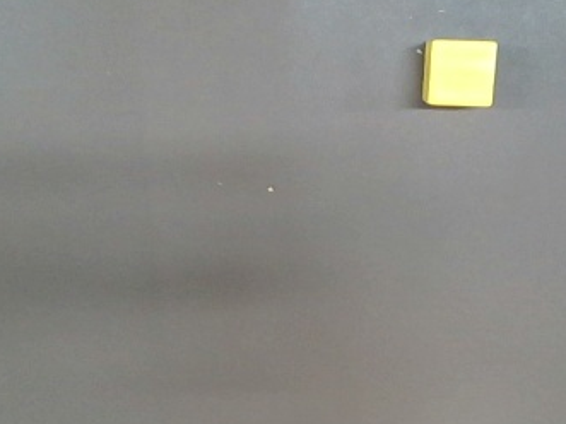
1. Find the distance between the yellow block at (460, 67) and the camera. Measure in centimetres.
Close to 51.2 centimetres.
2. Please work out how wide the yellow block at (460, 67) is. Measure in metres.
Roughly 0.053 metres.
